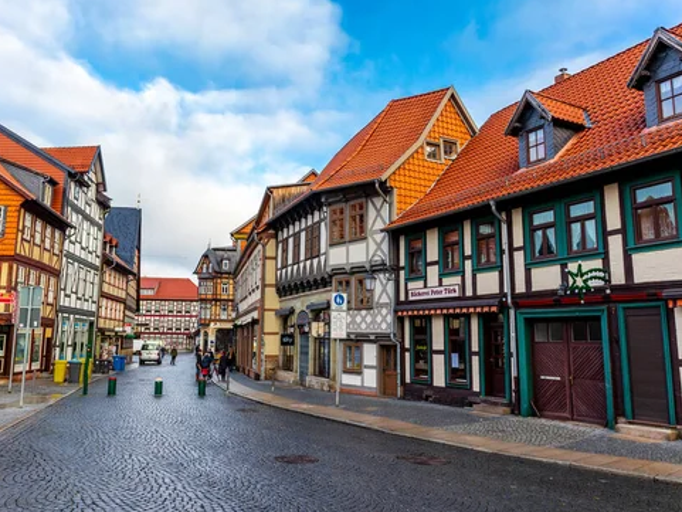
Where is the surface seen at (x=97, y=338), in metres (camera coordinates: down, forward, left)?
(6.58, 45.42, 19.51)

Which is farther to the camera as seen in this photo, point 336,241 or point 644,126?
point 336,241

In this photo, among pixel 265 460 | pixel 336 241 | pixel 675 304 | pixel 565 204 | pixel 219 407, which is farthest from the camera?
pixel 336 241

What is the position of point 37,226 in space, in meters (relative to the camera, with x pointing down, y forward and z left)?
(-1.56, 29.67, 15.97)

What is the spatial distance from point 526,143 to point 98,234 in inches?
1357

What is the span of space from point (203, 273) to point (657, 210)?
70106 mm

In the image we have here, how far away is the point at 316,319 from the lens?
995 inches

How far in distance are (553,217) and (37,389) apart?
20.9 meters

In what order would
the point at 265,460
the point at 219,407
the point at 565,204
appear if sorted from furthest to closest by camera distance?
the point at 219,407 → the point at 565,204 → the point at 265,460

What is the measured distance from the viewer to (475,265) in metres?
17.9

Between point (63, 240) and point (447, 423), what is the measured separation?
90.7 feet

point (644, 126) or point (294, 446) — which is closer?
point (294, 446)

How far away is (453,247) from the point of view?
750 inches

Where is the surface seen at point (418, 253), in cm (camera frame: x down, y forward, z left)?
(-10, 2049, -274)

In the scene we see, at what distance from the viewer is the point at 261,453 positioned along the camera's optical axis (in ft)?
34.7

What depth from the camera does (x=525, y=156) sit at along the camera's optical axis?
17.5 metres

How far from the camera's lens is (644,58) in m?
13.8

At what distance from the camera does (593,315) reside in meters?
14.5

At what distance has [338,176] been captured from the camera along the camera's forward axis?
2406 centimetres

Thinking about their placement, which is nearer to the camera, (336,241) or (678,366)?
(678,366)

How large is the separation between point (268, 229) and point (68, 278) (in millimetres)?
14137

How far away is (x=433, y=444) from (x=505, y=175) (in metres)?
9.41

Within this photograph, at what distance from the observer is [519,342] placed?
16271 mm
